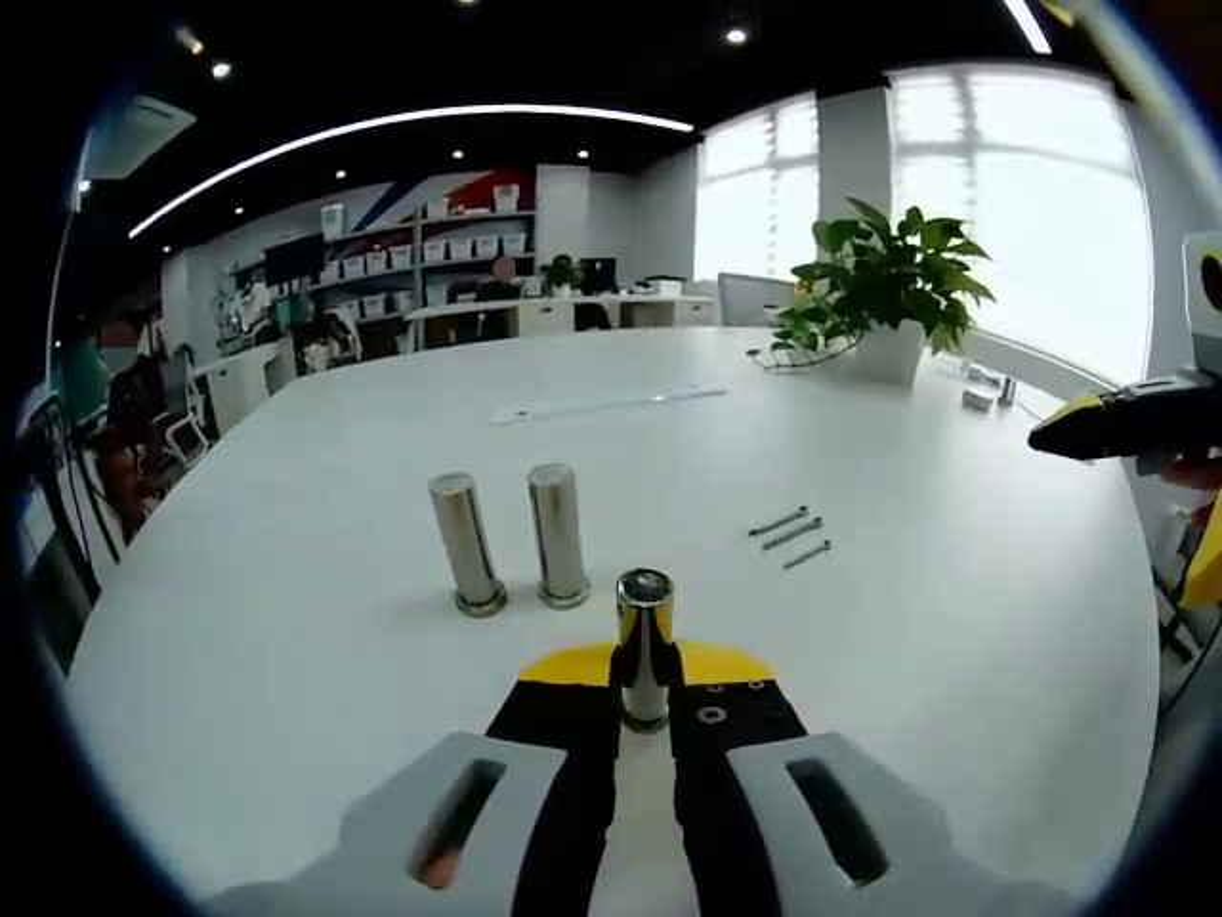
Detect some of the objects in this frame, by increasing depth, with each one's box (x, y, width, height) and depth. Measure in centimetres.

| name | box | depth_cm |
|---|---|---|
| green potted plant | [771, 199, 222, 185] | 56.5 |
| gray office chair | [718, 273, 76, 54] | 159.9 |
| white desk | [405, 294, 315, 58] | 268.9 |
| green potted plant | [542, 254, 40, 44] | 312.3 |
| white storage bin | [321, 203, 25, 38] | 326.9 |
| white storage bin | [361, 294, 25, 25] | 398.9 |
| white storage bin | [493, 183, 26, 31] | 419.3 |
| white storage bin | [449, 237, 25, 23] | 422.9 |
| white storage bin | [500, 233, 27, 23] | 450.5 |

